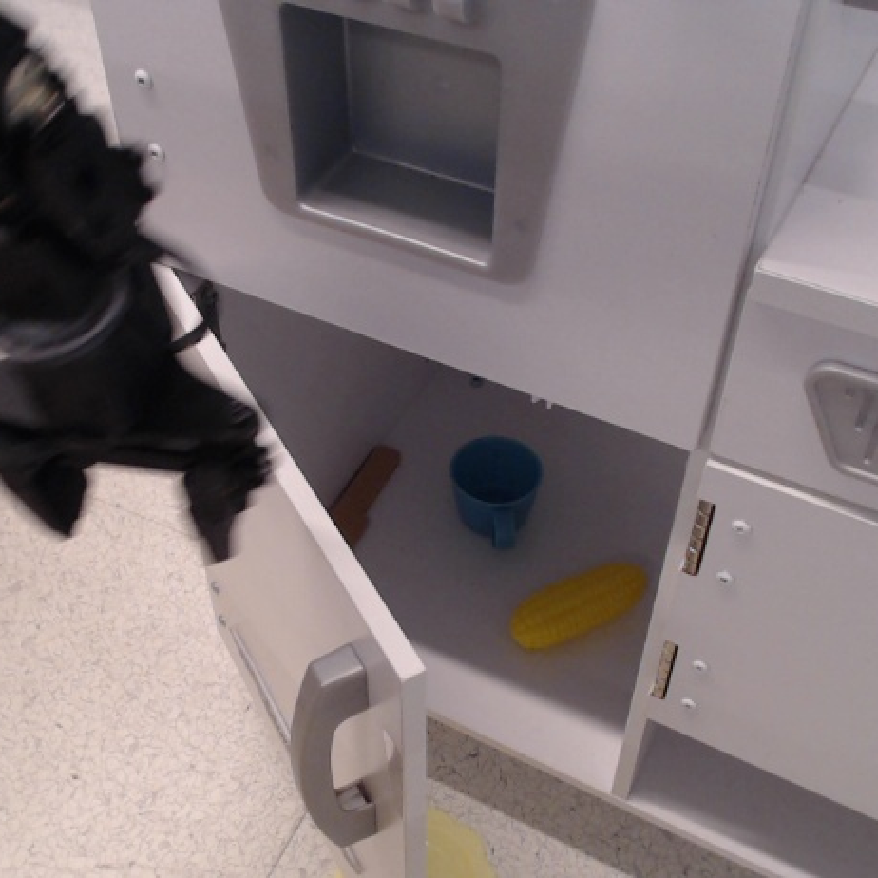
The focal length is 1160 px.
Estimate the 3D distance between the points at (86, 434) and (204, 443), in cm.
3.5
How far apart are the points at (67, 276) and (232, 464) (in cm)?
8.8
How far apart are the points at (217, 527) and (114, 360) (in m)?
0.074
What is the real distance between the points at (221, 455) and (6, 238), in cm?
9.8
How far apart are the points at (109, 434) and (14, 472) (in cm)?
4.5
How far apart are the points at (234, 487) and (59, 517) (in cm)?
7.2
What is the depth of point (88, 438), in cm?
34.7
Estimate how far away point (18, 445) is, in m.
0.367
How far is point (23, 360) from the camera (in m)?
0.309
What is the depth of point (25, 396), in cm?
35.5
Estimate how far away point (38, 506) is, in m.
0.388
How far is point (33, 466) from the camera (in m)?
0.373
